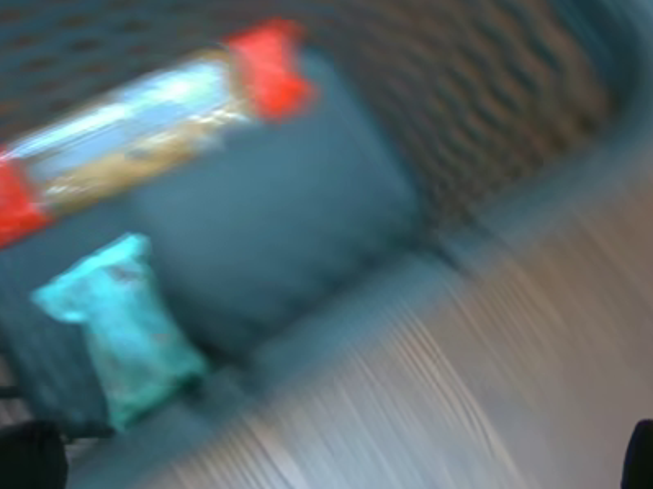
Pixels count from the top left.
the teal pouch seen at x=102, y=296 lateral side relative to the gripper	left
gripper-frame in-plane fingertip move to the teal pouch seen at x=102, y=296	left 172 mm, down 122 mm
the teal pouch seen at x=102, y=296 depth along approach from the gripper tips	269 mm
